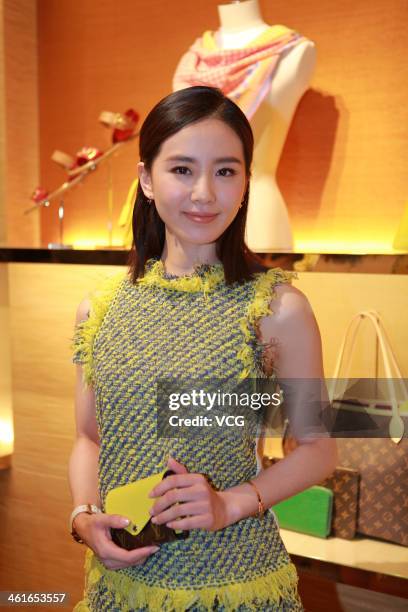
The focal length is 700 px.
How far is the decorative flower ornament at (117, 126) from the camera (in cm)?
181.9
